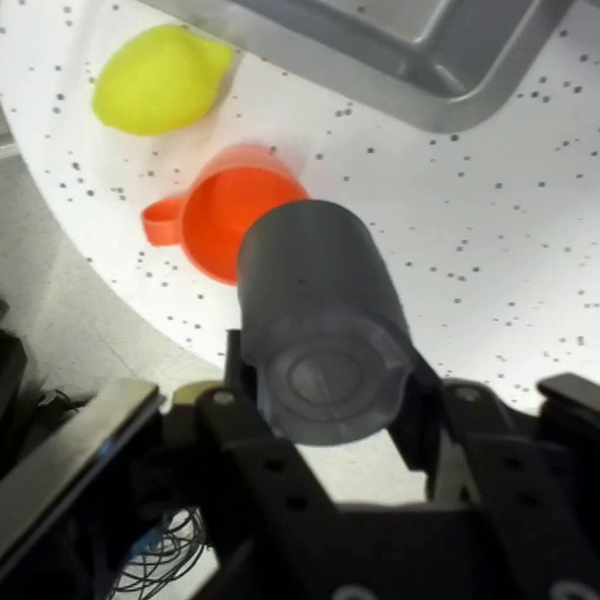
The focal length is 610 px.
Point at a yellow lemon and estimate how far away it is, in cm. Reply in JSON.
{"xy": [161, 81], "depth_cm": 23.1}
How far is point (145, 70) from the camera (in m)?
0.230
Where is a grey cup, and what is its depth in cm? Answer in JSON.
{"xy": [322, 267], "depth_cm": 15.6}
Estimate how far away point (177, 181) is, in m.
0.287
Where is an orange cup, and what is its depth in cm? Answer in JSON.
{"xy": [227, 207], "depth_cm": 29.0}
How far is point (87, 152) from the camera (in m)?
0.281
